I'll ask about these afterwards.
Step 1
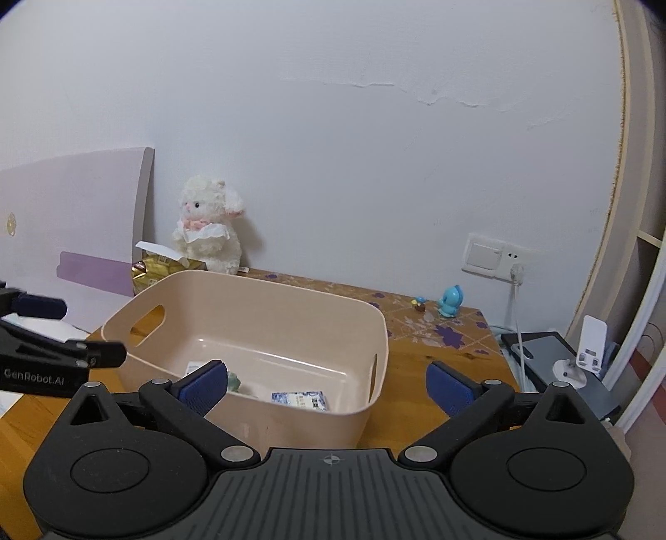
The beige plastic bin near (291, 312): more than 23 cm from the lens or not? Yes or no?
Yes
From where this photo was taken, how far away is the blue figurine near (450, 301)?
About 62.7 cm
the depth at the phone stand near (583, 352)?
About 46.0 cm
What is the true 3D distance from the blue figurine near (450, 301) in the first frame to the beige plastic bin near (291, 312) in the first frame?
About 37.0 cm
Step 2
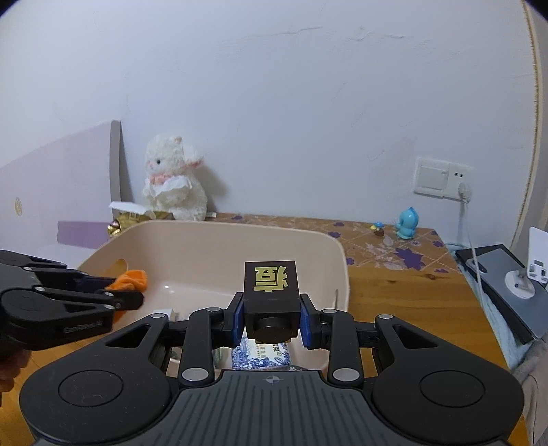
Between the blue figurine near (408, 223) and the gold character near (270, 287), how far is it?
About 47.6 cm
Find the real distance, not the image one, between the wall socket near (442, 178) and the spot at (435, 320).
About 36.8 cm
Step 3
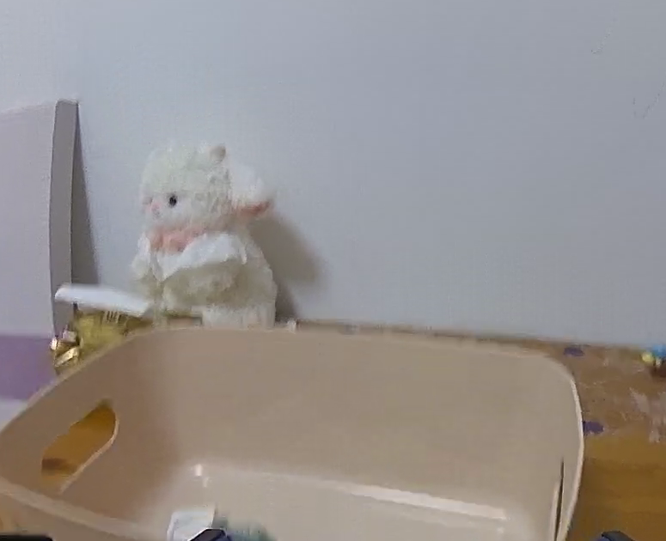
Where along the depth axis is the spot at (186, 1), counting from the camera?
About 68.5 cm
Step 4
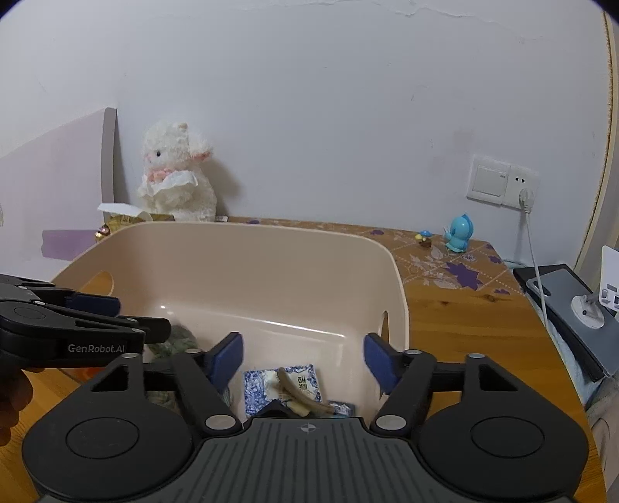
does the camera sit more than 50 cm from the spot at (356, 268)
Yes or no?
No
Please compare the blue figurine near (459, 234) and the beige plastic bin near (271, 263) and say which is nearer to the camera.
The beige plastic bin
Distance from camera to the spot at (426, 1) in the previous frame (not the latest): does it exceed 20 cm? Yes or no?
Yes
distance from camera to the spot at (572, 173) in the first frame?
About 55.2 cm
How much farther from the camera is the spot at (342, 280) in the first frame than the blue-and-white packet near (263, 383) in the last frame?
49.4 cm
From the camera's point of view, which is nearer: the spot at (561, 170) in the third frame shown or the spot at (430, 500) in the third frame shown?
The spot at (430, 500) in the third frame shown
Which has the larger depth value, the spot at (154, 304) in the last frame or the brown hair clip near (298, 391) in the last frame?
The spot at (154, 304) in the last frame
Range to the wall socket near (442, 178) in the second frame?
About 50.2 cm
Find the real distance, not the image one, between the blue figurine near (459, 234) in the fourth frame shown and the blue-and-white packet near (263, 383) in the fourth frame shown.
About 42.5 cm
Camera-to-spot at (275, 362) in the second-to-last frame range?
About 42.3 cm
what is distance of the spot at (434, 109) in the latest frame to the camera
About 43.0 cm
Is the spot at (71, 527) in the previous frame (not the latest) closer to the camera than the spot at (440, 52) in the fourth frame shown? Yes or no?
Yes
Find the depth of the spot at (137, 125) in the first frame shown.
About 63.5 cm
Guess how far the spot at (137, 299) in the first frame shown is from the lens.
About 32.6 cm
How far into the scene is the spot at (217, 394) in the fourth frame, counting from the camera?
About 6.9 cm
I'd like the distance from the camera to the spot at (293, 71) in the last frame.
About 43.3 cm
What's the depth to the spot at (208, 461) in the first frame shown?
About 5.3 cm
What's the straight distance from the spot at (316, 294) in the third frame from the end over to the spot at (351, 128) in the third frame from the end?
About 38.1 cm
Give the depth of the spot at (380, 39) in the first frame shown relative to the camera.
About 51.8 cm
